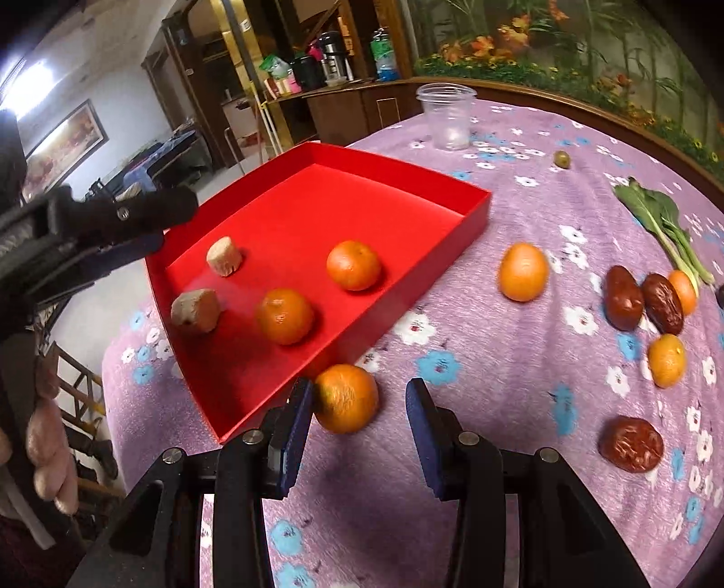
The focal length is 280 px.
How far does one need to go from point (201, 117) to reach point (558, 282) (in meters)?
3.856

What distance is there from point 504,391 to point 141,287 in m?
2.581

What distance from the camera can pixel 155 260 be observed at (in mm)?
237

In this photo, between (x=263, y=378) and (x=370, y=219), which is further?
(x=370, y=219)

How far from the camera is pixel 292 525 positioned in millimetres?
104

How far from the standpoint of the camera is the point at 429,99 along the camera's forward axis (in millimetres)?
261

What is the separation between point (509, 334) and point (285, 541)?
0.166 metres

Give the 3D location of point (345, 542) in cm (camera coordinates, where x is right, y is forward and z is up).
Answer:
(-0.6, 9.6, -10.7)

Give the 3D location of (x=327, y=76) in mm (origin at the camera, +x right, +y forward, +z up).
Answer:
(-179, 1210, 1413)

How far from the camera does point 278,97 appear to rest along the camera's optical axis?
55.79 inches

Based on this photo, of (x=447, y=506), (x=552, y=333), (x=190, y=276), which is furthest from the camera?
(x=190, y=276)

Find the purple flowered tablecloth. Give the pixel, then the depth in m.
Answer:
(498, 362), 0.137 m

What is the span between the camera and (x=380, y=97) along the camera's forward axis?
110.0 centimetres

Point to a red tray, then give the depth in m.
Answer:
(471, 213), 0.169 m

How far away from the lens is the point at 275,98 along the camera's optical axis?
1419 mm

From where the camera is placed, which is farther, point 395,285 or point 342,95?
point 342,95

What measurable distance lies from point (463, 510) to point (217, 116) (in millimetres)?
3938

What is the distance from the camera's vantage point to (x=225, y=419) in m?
0.141

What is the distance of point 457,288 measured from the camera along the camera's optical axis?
0.569 feet

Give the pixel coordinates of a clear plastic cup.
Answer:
(447, 116)
